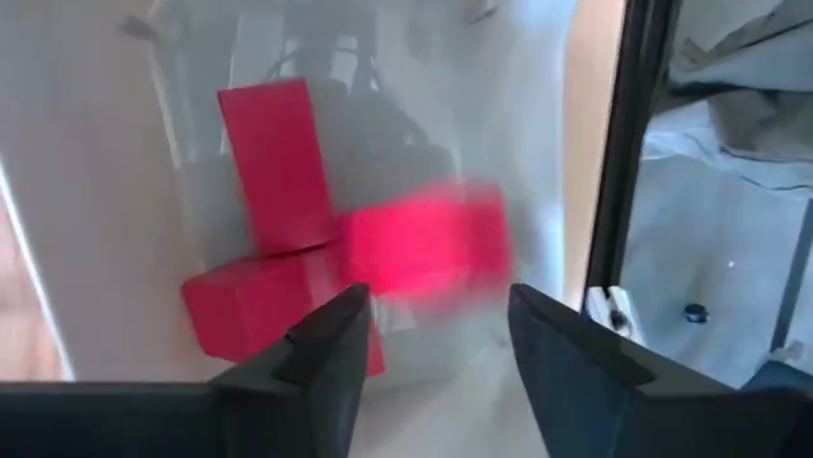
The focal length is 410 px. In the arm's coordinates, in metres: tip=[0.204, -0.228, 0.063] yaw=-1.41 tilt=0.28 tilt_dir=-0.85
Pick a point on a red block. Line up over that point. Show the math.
Red block: at (267, 108)
Where the gripper would land: (403, 256)
Gap right in the image ≈ -0.048 m
Gap up in the image ≈ 0.055 m
Image right, in the arm's axes = (cos(yaw), sin(yaw)) = (cos(-1.41), sin(-1.41)) = (0.160, -0.987)
Image up, in the arm's axes = (-sin(yaw), cos(yaw)) = (0.987, 0.160)
Move = gap right · image right + gap up · image up = -0.048 · (0.160, -0.987) + 0.055 · (0.987, 0.160) = (0.047, 0.056) m
Target = tip + move = (0.204, -0.228) + (0.047, 0.056) = (0.251, -0.172) m
Length of the move = √(0.047² + 0.056²) = 0.073 m
Lined up before moving (within 0.02 m)? 0.073 ≥ 0.02, so no
